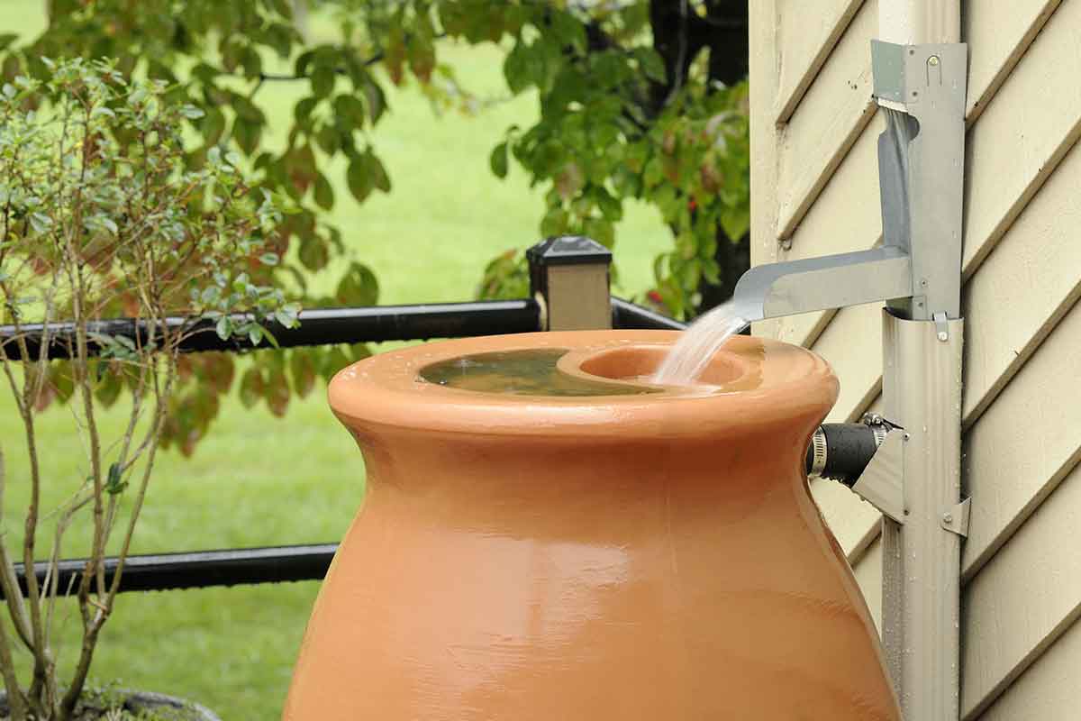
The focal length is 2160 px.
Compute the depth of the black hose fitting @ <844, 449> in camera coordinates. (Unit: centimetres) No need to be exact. 211 cm
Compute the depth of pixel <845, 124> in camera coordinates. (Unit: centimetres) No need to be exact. 230 cm
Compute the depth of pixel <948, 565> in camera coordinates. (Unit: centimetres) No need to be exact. 213 cm
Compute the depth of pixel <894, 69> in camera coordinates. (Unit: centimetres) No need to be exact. 208 cm
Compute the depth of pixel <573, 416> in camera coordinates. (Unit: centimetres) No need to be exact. 183 cm
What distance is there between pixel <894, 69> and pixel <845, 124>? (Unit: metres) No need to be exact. 0.22 m
